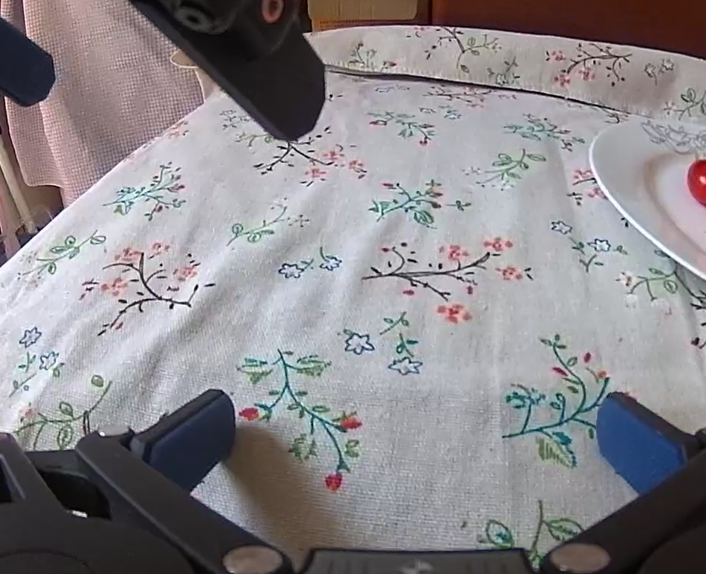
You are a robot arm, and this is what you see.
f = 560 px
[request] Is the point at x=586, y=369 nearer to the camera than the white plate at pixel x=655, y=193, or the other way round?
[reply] The point at x=586, y=369, it seems.
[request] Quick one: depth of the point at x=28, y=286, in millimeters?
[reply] The depth is 214 millimeters.
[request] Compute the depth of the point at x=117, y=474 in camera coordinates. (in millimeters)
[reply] I'd say 77 millimeters.
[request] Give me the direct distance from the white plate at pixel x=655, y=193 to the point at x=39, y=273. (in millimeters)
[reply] Best guess: 288 millimeters.
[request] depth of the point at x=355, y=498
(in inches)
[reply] 5.4 inches.
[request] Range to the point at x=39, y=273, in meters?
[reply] About 0.222 meters from the camera.
